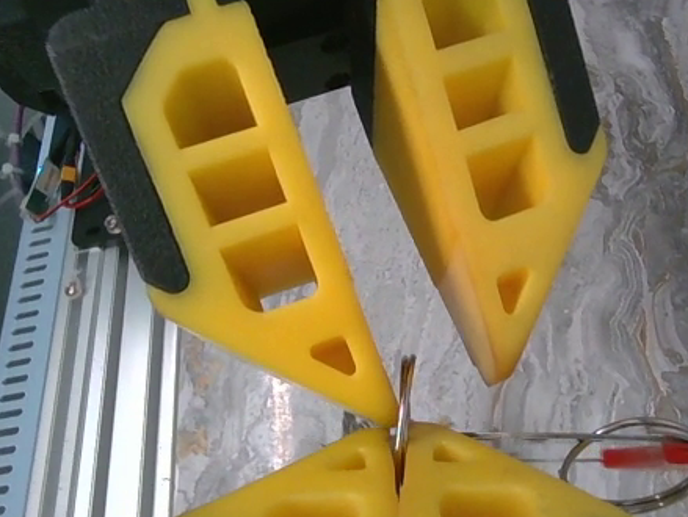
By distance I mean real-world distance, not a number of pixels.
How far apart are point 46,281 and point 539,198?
414mm

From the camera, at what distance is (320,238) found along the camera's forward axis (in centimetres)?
8.4

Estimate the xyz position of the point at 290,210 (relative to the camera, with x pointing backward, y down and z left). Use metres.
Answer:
(-0.083, -0.007, 0.007)

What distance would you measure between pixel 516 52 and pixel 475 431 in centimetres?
25.8

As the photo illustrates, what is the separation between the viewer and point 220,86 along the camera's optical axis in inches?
3.39

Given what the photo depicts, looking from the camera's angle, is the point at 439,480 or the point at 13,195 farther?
the point at 13,195

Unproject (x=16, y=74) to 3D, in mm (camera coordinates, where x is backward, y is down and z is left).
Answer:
(-338, -100, 176)

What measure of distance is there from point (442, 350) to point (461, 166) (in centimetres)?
25.8

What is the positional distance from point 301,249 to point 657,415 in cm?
26.5

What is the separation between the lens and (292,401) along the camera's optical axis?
346 millimetres

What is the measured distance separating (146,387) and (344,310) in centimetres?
32.0

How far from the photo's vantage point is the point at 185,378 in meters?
0.370

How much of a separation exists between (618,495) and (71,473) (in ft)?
0.968

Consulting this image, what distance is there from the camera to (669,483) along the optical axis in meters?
0.276

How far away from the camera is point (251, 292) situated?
0.094 meters

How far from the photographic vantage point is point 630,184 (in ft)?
1.120

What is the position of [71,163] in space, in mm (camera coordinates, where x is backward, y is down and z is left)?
(-470, -72, 203)

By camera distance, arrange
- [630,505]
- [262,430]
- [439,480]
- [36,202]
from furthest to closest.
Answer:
[36,202]
[262,430]
[630,505]
[439,480]

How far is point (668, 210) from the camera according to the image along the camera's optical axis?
12.93 inches

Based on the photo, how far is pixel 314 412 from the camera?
13.35 inches

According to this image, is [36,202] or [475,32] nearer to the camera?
[475,32]

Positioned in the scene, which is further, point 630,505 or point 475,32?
point 630,505

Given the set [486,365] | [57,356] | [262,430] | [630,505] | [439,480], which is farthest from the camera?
[57,356]
